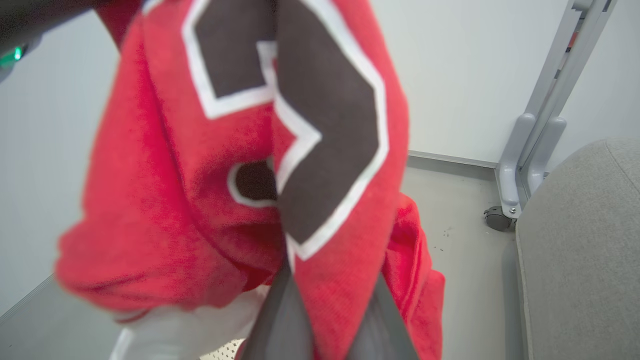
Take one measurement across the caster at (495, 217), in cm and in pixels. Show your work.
Real size ≈ 6.2 cm
Endpoints: (488, 209), (506, 229)
Size in pixels = √((506 − 488)² + (229 − 209)²) = 27 px
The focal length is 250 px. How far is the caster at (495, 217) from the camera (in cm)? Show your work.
Depth = focal length × real size / size in pixels = 250 × 6.2 / 27 = 57.4 cm
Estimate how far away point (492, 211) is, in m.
0.606
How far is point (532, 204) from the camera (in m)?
0.439
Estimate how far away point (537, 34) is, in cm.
49.8
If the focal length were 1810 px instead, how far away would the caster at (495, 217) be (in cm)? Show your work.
Depth = focal length × real size / size in pixels = 1810 × 6.2 / 27 = 415.6 cm
